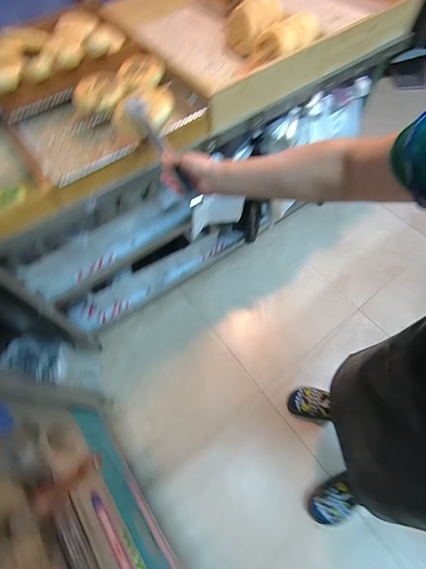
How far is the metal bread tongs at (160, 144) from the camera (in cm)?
57.5
